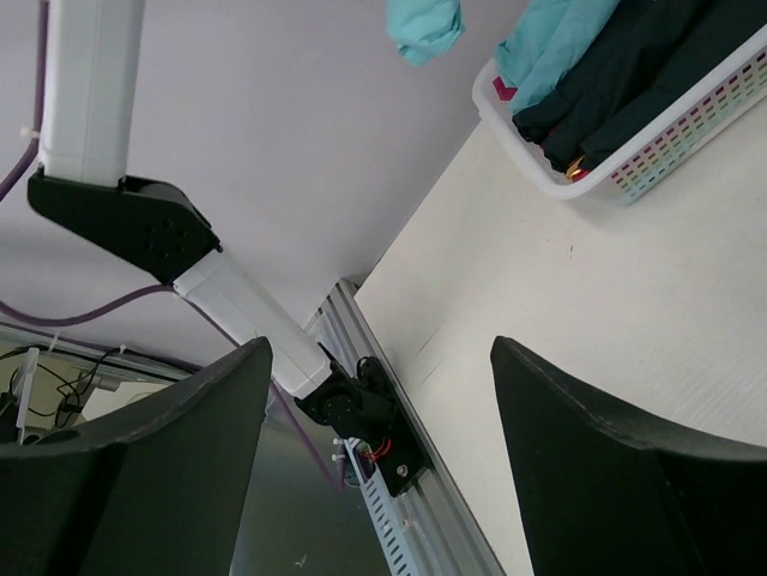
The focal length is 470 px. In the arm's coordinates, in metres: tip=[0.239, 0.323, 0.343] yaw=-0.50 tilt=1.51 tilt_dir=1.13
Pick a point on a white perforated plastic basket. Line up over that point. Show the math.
White perforated plastic basket: at (734, 87)
Spot straight below the gripper: (719, 494)
Gap right in the picture: about 0.132 m
Gap up in the picture: about 0.275 m
Picture right, in the arm's axes = (cos(yaw), sin(yaw)) = (cos(-0.50), sin(-0.50)) = (0.878, -0.479)
Picture up, in the arm's axes = (-sin(yaw), cos(yaw)) = (0.479, 0.878)
Move = gap right * picture right + gap up * picture up = 0.132 * (0.878, -0.479) + 0.275 * (0.479, 0.878) = (0.248, 0.178) m
Target = tip + move = (0.239, 0.323) + (0.248, 0.178) = (0.487, 0.501) m
Length of the move = sqrt(0.248^2 + 0.178^2) = 0.305 m
Lined up already (within 0.02 m)? 0.305 >= 0.02, so no
